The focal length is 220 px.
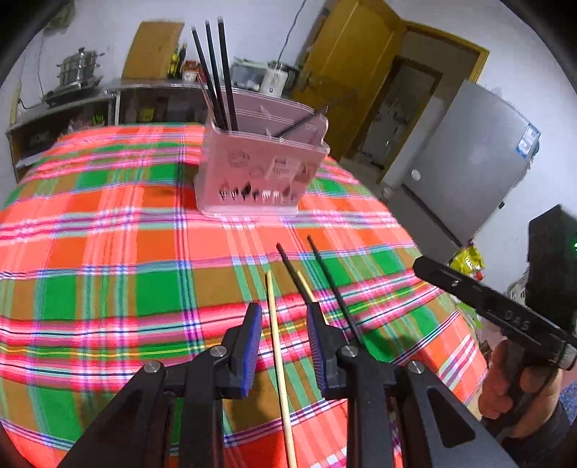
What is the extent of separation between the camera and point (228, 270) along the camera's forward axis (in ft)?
0.709

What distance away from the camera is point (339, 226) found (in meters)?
0.340

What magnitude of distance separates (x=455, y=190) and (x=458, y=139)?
0.877 feet

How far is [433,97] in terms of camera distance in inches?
72.73

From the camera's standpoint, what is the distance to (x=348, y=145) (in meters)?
1.963

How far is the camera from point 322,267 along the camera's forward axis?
265 mm

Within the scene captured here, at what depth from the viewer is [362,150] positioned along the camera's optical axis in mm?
3325

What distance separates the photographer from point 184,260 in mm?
204

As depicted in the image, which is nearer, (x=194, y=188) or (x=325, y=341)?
(x=325, y=341)

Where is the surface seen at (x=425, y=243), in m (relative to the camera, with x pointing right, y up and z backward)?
(0.729, 0.043, -0.999)

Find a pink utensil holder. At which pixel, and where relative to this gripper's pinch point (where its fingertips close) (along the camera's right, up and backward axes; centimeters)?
[260, 169], offset (-3.0, 12.9, -11.0)

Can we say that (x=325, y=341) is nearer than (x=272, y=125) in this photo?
Yes

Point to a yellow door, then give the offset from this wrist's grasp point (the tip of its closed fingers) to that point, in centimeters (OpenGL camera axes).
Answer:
(346, 72), offset (46.9, 142.7, -112.2)

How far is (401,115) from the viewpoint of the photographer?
3.010 metres

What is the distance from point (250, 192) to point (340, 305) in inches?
6.75

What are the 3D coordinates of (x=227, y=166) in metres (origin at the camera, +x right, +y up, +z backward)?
(-0.063, 0.092, -0.222)

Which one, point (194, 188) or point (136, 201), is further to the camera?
point (194, 188)

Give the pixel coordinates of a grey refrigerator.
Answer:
[469, 162]

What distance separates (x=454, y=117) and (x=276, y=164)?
1126 mm

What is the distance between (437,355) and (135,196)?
0.449m
